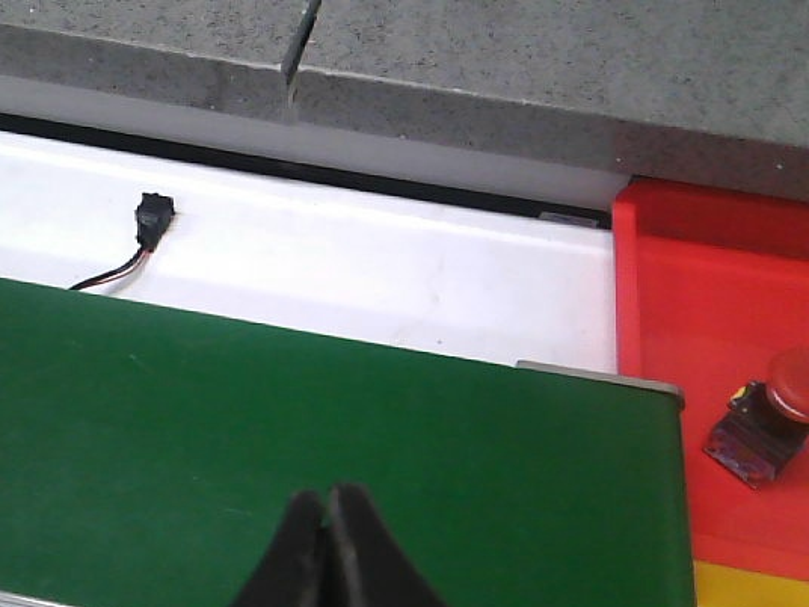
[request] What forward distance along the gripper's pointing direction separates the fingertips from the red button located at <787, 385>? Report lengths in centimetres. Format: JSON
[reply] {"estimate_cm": 22.4}
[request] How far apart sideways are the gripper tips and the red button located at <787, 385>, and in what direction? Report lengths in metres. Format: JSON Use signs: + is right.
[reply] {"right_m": 0.212}
